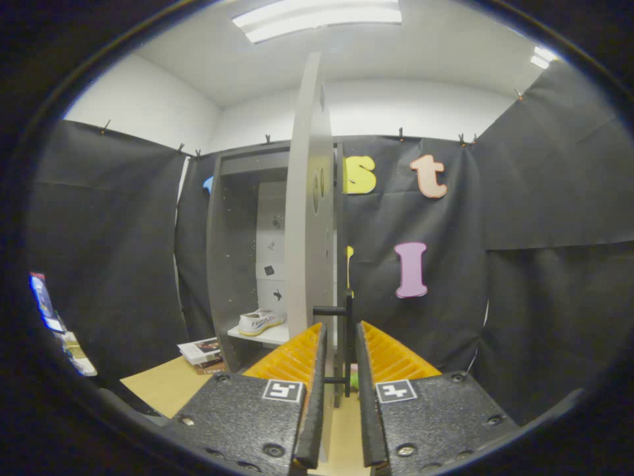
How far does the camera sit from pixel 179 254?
121.7 cm

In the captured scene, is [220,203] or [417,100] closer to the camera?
[220,203]

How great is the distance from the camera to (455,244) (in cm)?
92.9

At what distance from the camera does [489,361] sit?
0.66 meters

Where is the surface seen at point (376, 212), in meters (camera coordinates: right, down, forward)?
(0.293, -0.147, 1.036)

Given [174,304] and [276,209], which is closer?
[276,209]

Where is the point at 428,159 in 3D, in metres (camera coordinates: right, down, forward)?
(0.590, -0.496, 0.986)

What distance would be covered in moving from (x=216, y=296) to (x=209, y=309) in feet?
2.39

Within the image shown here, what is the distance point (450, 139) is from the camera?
982mm

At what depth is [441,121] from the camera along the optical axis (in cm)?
129.7

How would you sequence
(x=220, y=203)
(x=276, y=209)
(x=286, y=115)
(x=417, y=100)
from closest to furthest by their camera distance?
(x=220, y=203), (x=276, y=209), (x=417, y=100), (x=286, y=115)

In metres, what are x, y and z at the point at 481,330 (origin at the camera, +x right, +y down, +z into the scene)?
(0.875, 0.571, 0.808)

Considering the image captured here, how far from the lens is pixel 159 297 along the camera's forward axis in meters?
1.05

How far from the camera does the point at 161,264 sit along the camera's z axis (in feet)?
3.64

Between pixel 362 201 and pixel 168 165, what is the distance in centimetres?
130.0

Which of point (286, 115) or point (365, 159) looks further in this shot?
point (286, 115)

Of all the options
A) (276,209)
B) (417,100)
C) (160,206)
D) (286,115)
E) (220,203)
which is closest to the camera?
(220,203)

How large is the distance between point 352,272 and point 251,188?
64.0cm

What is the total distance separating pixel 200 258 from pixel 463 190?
1577mm

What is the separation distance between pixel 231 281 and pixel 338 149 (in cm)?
58.2

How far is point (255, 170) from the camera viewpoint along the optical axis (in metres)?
0.63

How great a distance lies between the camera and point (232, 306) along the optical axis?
67.6 cm

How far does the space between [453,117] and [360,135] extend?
3.334ft
